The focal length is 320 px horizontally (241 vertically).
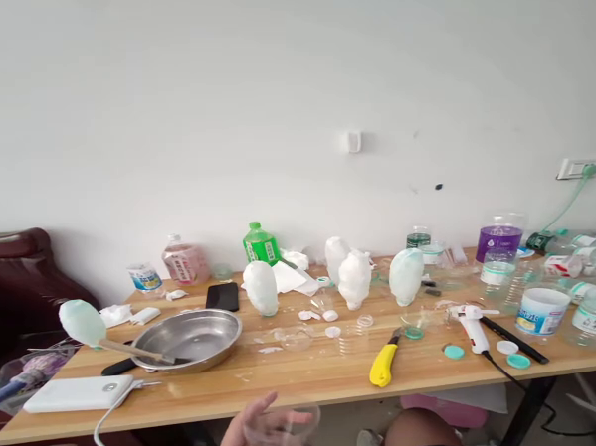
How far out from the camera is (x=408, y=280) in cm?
61.9

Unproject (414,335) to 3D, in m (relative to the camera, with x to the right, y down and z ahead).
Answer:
(0.219, 0.280, 0.541)

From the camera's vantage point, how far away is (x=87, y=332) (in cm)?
59.2

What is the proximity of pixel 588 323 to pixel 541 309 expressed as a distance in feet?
0.245

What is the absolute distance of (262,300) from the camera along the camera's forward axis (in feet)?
2.130

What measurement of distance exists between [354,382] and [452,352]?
0.625 feet

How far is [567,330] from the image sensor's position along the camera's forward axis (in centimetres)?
50.6

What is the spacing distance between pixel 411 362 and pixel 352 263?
0.262 m

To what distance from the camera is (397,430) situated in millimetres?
516

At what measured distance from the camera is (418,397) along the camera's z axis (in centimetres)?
81.7

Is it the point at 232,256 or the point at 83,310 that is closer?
the point at 83,310

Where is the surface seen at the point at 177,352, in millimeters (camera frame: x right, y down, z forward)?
(-241, 340, 589)

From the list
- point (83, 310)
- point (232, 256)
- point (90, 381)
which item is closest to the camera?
point (90, 381)

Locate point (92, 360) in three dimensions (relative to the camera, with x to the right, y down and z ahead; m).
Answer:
(-0.416, 0.369, 0.602)

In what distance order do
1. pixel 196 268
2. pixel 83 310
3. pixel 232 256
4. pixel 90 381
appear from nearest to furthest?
pixel 90 381 → pixel 83 310 → pixel 196 268 → pixel 232 256

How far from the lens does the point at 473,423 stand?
0.816 m

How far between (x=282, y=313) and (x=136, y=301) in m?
0.412

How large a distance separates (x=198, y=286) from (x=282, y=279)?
0.251m

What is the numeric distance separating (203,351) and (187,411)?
162 millimetres

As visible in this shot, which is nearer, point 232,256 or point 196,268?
point 196,268

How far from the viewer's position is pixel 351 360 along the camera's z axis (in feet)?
1.641

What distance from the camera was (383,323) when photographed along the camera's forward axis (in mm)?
598
